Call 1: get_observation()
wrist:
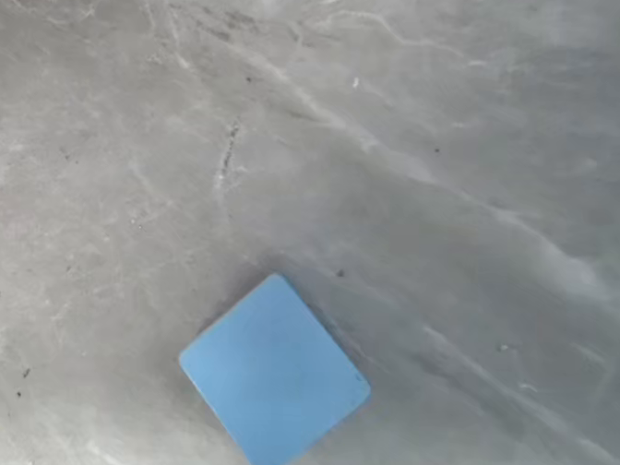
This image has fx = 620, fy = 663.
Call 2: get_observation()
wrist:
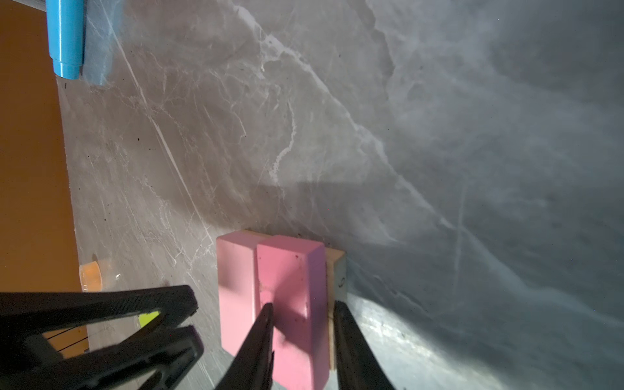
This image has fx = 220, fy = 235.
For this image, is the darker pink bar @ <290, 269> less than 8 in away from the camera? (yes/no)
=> Yes
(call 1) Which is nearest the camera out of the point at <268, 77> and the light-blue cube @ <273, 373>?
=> That would be the light-blue cube @ <273, 373>.
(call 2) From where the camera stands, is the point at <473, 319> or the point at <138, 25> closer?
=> The point at <473, 319> sits closer.
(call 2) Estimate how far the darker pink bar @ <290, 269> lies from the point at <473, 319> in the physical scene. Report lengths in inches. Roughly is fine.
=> Around 3 in.
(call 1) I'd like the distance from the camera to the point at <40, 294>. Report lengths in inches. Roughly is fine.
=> Maybe 7 in.
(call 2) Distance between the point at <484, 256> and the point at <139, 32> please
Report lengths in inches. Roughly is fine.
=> That's roughly 12 in.
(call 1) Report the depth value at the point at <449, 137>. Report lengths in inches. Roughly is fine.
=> Roughly 7 in.
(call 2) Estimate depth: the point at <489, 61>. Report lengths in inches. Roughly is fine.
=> Roughly 3 in.
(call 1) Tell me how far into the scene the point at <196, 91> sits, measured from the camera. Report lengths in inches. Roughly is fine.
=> About 7 in from the camera.
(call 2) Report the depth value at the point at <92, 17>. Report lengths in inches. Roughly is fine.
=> Estimated at 11 in.
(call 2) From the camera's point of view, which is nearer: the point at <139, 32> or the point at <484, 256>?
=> Pretty sure it's the point at <484, 256>.
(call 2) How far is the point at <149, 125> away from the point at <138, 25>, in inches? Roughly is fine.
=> About 3 in.
